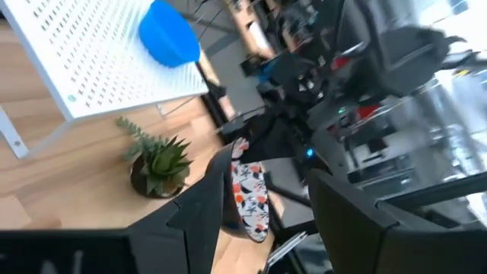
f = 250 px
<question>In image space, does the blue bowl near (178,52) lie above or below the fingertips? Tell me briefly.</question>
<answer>In the image, the blue bowl near (178,52) is above the fingertips.</answer>
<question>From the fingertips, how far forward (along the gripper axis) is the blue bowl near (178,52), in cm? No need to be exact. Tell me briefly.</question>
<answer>Looks like 35 cm.</answer>
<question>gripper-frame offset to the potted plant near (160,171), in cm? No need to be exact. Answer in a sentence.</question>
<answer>The hand-frame displacement from the fingertips to the potted plant near (160,171) is 15 cm to the left, 13 cm down and 27 cm forward.</answer>
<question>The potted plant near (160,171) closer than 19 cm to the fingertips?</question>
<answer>No.</answer>
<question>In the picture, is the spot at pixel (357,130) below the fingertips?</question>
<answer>No.</answer>
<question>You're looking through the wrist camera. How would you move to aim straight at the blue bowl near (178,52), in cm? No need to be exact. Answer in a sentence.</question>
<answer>Move 13 cm to the left and 5 cm up to align with the blue bowl near (178,52).</answer>
